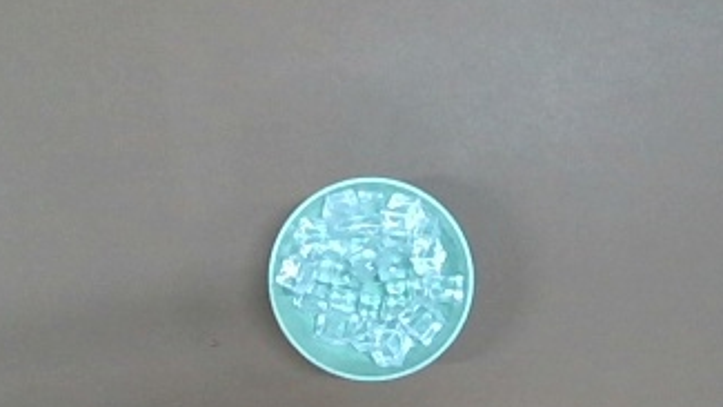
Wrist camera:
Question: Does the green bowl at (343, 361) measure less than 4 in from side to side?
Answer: no

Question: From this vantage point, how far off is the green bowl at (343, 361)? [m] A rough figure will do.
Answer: approx. 0.58 m

